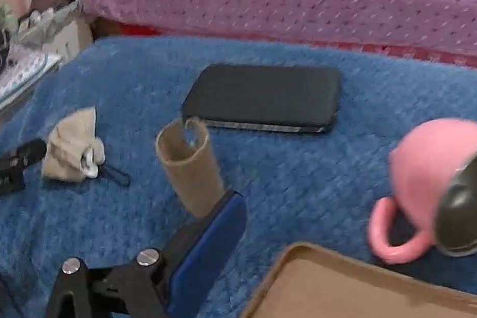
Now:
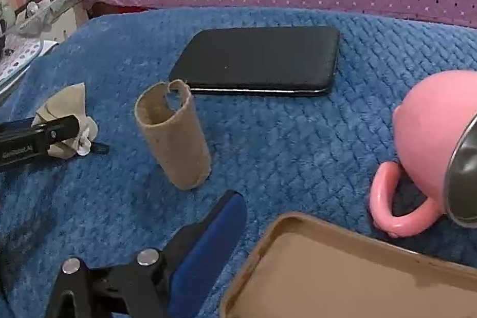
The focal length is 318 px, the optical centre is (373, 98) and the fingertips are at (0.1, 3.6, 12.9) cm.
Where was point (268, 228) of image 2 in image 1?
[279, 255]
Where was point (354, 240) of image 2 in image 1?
[356, 266]
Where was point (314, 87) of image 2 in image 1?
[318, 125]
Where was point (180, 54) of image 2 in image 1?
[190, 87]
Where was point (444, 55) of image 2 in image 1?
[438, 95]
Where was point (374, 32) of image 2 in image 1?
[374, 71]
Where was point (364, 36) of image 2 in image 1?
[364, 75]
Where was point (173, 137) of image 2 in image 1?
[192, 173]
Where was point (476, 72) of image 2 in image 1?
[467, 117]
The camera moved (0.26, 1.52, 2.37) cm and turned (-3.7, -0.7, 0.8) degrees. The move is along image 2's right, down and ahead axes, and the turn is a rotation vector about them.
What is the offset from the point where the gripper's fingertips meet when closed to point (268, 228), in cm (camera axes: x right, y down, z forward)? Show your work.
In image 1: (279, 255)
Lens distortion: too large to triangulate
Estimated depth ≈ 14.8 cm
Right of the camera ≈ -5.4 cm
Down from the camera ≈ 6.8 cm
From the fingertips = (right, down, depth) - fingertips = (-5.4, 6.8, 14.8) - (0.1, 3.6, 12.9) = (-5.5, 3.2, 1.9) cm
Would the fingertips close on that exact spot? no
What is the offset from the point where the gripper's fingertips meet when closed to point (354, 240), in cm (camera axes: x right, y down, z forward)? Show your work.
In image 1: (356, 266)
Lens distortion: too large to triangulate
Estimated depth ≈ 14.5 cm
Right of the camera ≈ -0.9 cm
Down from the camera ≈ 7.0 cm
From the fingertips = (right, down, depth) - fingertips = (-0.9, 7.0, 14.5) - (0.1, 3.6, 12.9) = (-1.0, 3.4, 1.6) cm
Would the fingertips close on that exact spot? no
